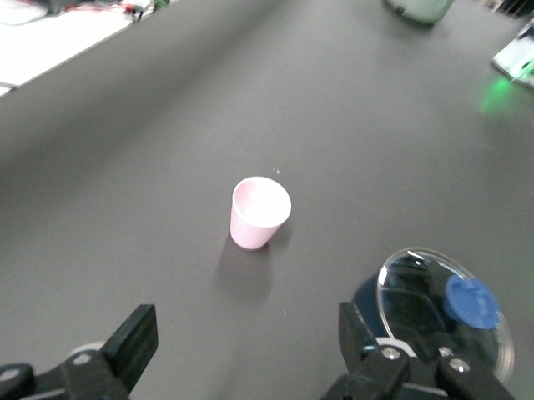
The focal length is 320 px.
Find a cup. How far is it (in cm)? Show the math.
Position in the image: (259, 213)
Opposite edges: (257, 248), (264, 177)
Span in the image = √((264 − 257)² + (248 − 177)²) = 71 px
True span ≈ 9.7 cm
Depth = focal length × true span / span in the image = 320 × 9.7 / 71 = 43.7 cm
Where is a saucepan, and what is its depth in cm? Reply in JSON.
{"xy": [435, 304], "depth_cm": 37.6}
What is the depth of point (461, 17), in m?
1.369
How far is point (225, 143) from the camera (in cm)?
56.3
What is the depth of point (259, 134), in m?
0.599
